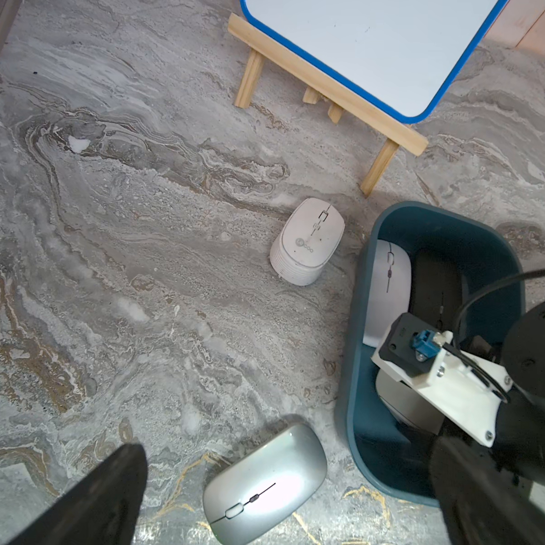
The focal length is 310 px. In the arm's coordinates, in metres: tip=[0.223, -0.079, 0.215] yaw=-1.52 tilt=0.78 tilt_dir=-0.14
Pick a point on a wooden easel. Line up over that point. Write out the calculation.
Wooden easel: pixel (325, 87)
Where the gripper would land: (250, 399)
Offset right in the picture ≈ 0.055 m
Offset up in the picture ≈ 0.264 m
Picture right, in the arm's axes = (cos(yaw), sin(yaw)) = (cos(-1.52), sin(-1.52)) = (0.051, -0.999)
Picture up, in the arm's axes = (-sin(yaw), cos(yaw)) = (0.999, 0.051)
Move = offset right × picture right + offset up × picture up = 0.055 × (0.051, -0.999) + 0.264 × (0.999, 0.051) = (0.267, -0.041) m
New position = tip + move = (0.223, -0.079) + (0.267, -0.041) = (0.490, -0.120) m
Distance to move = √(0.267² + (-0.041)²) = 0.270 m
Lined up to begin with (within 0.02 m)? 0.270 ≥ 0.02, so no
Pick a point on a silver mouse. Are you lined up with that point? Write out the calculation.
Silver mouse: pixel (259, 491)
Where the gripper would land: (250, 399)
Offset right in the picture ≈ 0.009 m
Offset up in the picture ≈ -0.068 m
Picture right, in the arm's axes = (cos(yaw), sin(yaw)) = (cos(-1.52), sin(-1.52)) = (0.051, -0.999)
Picture up, in the arm's axes = (-sin(yaw), cos(yaw)) = (0.999, 0.051)
Move = offset right × picture right + offset up × picture up = 0.009 × (0.051, -0.999) + (-0.068) × (0.999, 0.051) = (-0.067, -0.012) m
New position = tip + move = (0.223, -0.079) + (-0.067, -0.012) = (0.156, -0.091) m
Distance to move = √((-0.067)² + (-0.012)²) = 0.068 m
Lined up (within 0.02 m)? 0.068 ≥ 0.02, so no
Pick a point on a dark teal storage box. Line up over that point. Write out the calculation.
Dark teal storage box: pixel (416, 225)
Where the gripper would land: (250, 399)
Offset right in the picture ≈ 0.164 m
Offset up in the picture ≈ 0.160 m
Picture right, in the arm's axes = (cos(yaw), sin(yaw)) = (cos(-1.52), sin(-1.52)) = (0.051, -0.999)
Picture up, in the arm's axes = (-sin(yaw), cos(yaw)) = (0.999, 0.051)
Move = offset right × picture right + offset up × picture up = 0.164 × (0.051, -0.999) + 0.160 × (0.999, 0.051) = (0.168, -0.156) m
New position = tip + move = (0.223, -0.079) + (0.168, -0.156) = (0.391, -0.235) m
Distance to move = √(0.168² + (-0.156)²) = 0.229 m
Lined up to begin with (within 0.02 m)? 0.229 ≥ 0.02, so no
